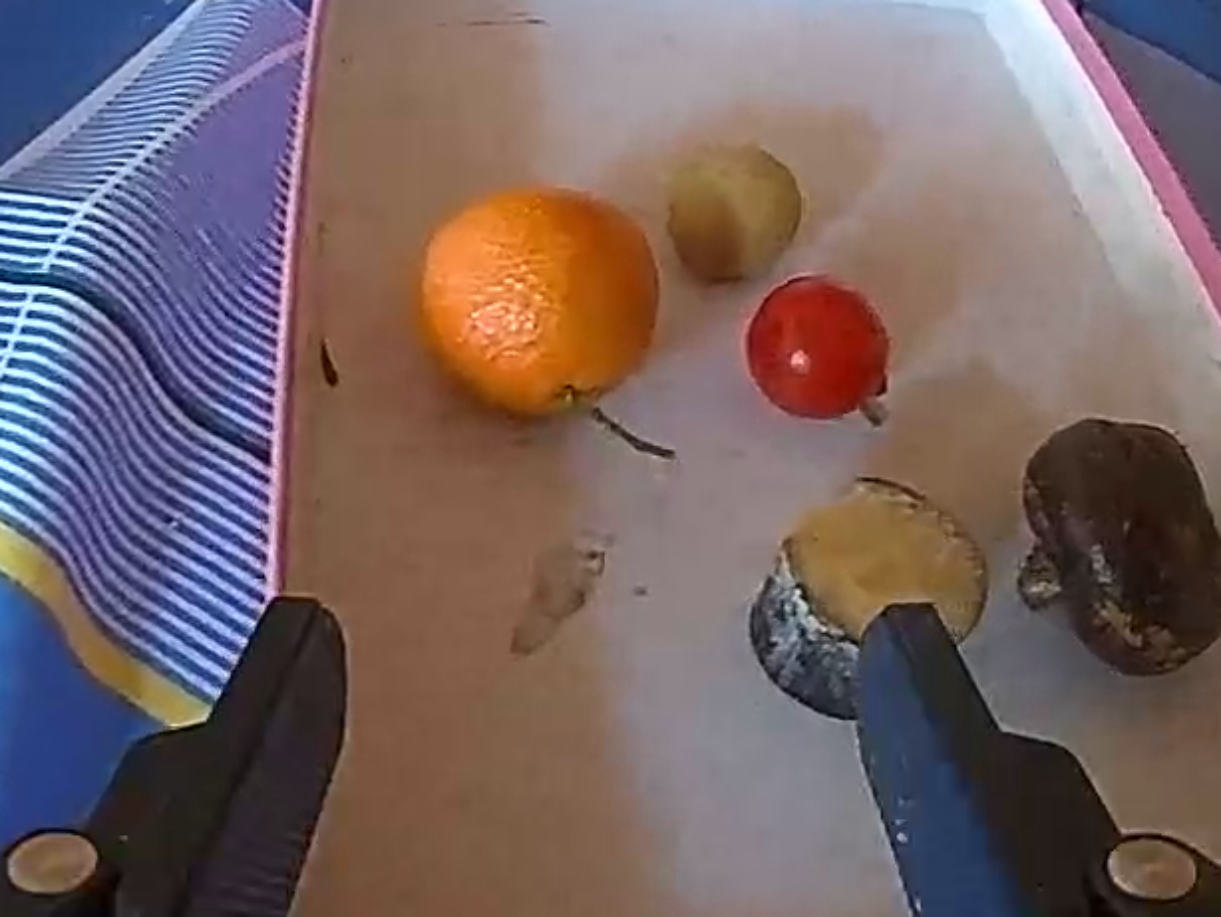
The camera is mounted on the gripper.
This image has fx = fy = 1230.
(1) If a vertical crop line were drawn between the small tan fruit at (730,197) and the dark brown fruit at (1128,555), which side, left or right, should you keep to retain the small tan fruit at (730,197)?
Solution: left
(2) If the arm was aimed at the red tomato at (820,349) but stopped at the dark brown fruit at (1128,555), on which side of its target did it miss, right or left?
Solution: right
